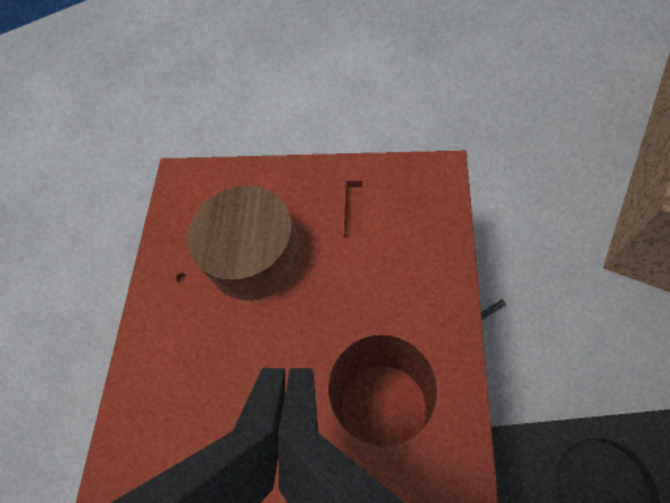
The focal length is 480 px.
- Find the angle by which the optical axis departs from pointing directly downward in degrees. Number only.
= 26
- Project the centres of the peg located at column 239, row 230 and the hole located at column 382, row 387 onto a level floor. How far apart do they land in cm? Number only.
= 7.3
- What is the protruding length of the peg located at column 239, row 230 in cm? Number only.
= 2.2
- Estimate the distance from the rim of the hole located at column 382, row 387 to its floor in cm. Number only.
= 5.3
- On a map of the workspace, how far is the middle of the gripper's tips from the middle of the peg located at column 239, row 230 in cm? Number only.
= 6.8
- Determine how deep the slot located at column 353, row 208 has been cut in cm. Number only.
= 0.5
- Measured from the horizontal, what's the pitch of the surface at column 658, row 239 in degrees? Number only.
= 90
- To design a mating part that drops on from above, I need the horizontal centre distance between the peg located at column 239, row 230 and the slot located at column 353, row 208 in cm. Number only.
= 4.5
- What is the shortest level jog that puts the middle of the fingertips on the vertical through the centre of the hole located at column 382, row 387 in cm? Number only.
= 2.5
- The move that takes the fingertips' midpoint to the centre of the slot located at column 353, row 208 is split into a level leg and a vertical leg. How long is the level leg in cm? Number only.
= 8.4
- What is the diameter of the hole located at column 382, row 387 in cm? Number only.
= 3.8
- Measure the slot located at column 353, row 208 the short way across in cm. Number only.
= 0.7
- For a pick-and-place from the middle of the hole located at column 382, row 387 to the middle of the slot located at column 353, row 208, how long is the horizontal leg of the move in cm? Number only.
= 7.4
